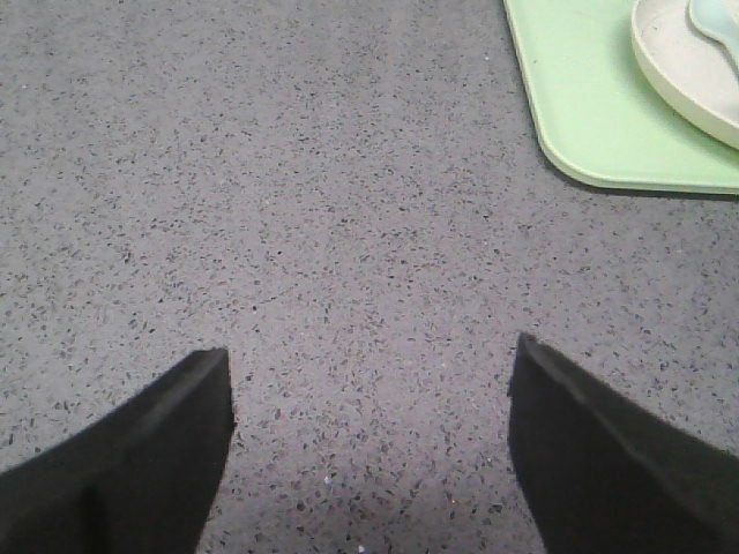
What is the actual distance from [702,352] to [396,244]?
148mm

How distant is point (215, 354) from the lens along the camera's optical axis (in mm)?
109

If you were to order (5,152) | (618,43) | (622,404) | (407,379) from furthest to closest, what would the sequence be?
(618,43) > (5,152) > (407,379) > (622,404)

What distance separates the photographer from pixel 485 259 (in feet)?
0.914

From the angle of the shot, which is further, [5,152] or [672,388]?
[5,152]

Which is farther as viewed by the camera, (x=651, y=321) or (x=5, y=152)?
(x=5, y=152)

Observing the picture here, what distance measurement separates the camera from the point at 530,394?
0.105m

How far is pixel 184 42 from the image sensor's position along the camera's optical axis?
36.0 cm

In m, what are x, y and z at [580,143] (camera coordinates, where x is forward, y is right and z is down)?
(0.332, 0.123, -0.063)

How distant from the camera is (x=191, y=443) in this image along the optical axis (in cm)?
9.3

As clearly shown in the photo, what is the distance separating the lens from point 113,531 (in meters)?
0.071

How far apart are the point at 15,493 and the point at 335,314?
189 mm

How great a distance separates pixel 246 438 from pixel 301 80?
0.219 meters

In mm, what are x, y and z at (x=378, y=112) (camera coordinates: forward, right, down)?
(336, 5, -82)

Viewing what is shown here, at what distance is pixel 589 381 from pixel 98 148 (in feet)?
0.930

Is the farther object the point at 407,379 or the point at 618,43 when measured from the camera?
the point at 618,43

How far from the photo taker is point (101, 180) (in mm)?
287

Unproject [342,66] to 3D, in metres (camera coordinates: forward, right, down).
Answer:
(0.359, -0.018, -0.117)

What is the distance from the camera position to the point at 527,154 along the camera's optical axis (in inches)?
12.83

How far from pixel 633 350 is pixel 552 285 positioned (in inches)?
1.76

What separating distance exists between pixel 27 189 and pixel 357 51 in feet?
0.686

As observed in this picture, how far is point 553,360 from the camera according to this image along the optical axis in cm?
10.3

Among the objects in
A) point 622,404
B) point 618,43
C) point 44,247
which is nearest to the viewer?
point 622,404
